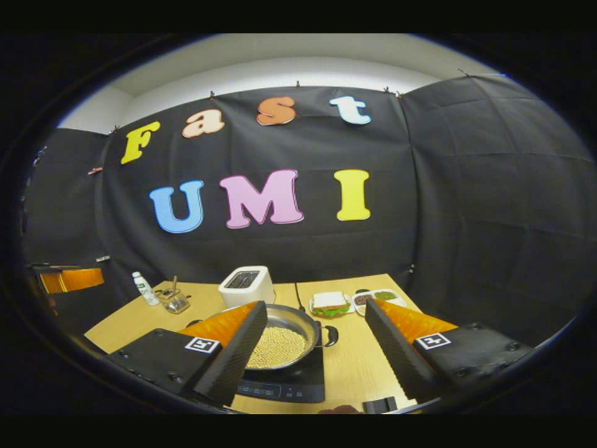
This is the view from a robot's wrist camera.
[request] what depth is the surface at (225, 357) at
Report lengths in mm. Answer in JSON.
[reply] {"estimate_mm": 59}
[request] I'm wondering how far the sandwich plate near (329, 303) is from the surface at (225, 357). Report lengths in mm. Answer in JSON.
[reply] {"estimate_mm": 520}
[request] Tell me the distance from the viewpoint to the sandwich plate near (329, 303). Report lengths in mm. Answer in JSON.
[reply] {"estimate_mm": 520}
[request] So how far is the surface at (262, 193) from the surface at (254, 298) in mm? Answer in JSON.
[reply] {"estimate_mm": 502}
